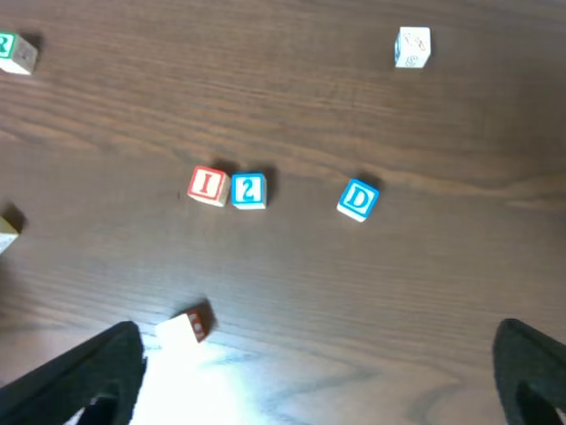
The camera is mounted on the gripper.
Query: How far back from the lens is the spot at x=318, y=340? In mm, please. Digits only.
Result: 372
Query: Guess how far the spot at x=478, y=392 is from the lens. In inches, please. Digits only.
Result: 13.9
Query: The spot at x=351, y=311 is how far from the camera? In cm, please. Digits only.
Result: 37.3
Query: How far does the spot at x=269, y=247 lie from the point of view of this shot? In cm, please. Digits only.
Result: 38.9
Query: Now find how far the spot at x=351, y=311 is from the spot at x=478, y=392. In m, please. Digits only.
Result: 0.143
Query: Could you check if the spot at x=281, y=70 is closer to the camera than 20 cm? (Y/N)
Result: N
